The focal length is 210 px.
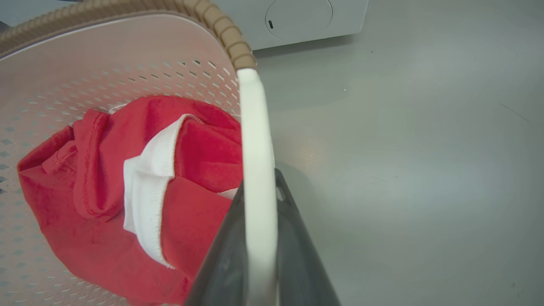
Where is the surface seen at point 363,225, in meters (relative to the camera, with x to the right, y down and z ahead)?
(0.095, 0.058, 0.216)

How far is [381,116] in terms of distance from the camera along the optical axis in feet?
0.722

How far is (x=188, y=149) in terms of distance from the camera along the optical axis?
157mm

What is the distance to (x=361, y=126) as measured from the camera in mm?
221

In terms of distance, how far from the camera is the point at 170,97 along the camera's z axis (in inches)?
7.77

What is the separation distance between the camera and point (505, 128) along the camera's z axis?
196 mm

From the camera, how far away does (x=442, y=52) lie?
21.9cm

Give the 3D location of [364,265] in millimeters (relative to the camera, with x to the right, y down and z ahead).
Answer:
(96, 100, 214)

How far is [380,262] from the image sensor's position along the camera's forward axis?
21.2 centimetres

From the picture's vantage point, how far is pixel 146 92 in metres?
0.198

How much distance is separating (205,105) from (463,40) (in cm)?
28.6

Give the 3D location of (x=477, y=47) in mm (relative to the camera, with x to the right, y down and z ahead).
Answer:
(225, -134, 216)

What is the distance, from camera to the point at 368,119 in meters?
0.221
